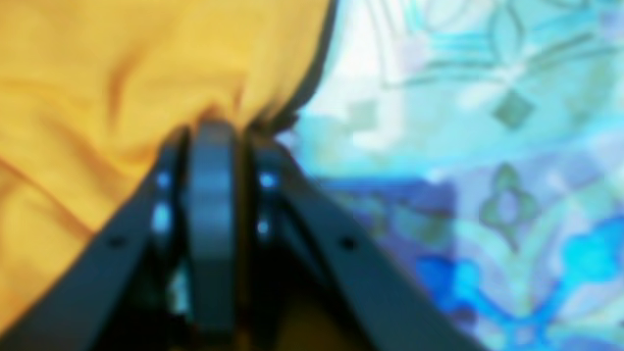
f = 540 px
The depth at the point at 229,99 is 11.7 centimeters.
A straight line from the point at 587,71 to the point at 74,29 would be 11.7 centimeters long.
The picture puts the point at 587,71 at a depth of 13.3 centimeters.
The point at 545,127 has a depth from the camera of 13.3 centimeters.
